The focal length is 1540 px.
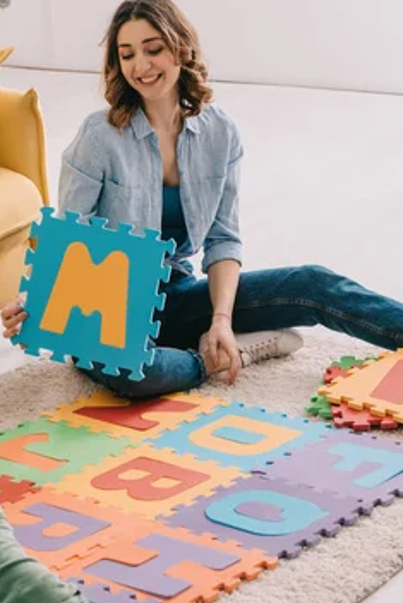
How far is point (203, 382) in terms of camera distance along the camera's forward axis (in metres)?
3.23

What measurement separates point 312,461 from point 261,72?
4.13 metres

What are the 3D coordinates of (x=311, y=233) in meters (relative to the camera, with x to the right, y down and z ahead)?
(0.31, -0.19, 4.38)

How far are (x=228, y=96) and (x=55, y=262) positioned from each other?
11.3 ft

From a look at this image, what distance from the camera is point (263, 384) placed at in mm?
3236

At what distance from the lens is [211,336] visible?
320 cm

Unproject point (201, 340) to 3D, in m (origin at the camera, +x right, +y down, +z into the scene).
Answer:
(0.00, 0.08, 3.25)

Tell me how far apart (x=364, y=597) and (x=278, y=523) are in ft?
0.85

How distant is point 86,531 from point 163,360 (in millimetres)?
635

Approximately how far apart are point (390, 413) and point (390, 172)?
2185 mm

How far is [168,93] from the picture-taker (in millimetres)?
3246

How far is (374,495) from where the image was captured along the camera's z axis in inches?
105

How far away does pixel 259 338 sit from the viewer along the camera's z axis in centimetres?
335

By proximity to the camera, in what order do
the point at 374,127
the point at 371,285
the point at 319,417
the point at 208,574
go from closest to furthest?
the point at 208,574
the point at 319,417
the point at 371,285
the point at 374,127

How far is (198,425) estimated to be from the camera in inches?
118

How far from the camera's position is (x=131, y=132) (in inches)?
126

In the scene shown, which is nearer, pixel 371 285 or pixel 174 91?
pixel 174 91

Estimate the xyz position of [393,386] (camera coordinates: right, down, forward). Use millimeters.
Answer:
(387, 171, 3117)

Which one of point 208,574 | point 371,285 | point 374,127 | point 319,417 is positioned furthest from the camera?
point 374,127

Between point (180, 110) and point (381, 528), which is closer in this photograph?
point (381, 528)

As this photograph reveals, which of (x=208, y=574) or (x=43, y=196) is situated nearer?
(x=208, y=574)

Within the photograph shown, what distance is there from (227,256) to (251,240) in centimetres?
102

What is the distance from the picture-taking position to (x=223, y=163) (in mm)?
3294
